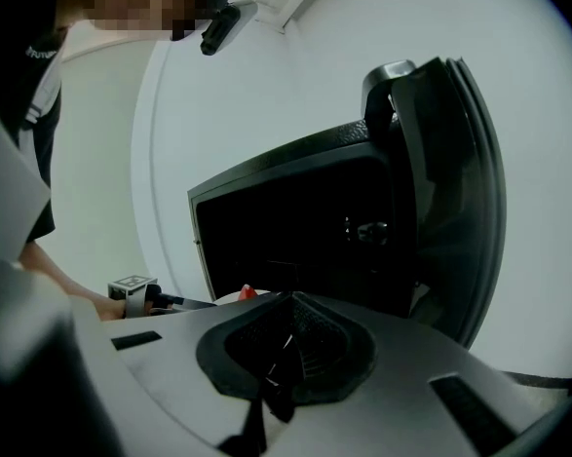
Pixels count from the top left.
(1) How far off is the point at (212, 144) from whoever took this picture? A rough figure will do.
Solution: 49 cm
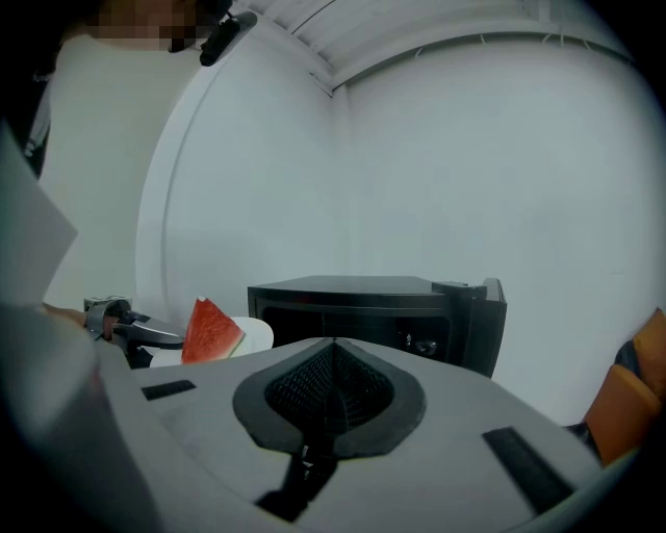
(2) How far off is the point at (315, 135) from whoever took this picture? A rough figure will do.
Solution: 89 cm
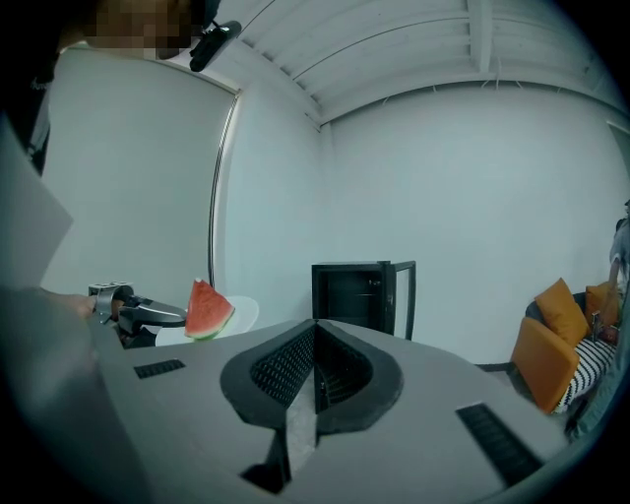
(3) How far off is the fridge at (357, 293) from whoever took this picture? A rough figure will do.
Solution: 92 cm
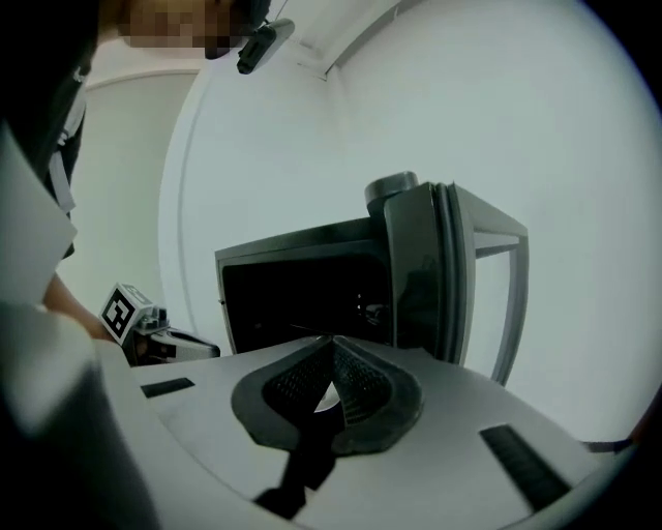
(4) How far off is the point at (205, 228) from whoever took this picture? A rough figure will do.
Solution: 50 cm
